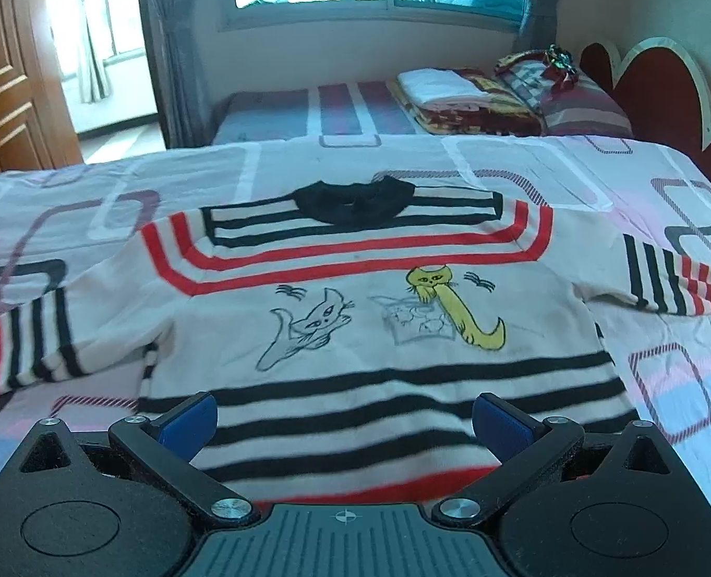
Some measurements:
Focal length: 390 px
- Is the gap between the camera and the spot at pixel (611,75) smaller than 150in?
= yes
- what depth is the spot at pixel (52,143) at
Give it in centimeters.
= 163.7
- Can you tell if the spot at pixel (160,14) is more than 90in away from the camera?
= no
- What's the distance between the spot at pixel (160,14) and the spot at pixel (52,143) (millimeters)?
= 1001
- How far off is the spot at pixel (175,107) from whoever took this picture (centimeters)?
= 165.5
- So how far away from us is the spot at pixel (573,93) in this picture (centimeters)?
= 130.5
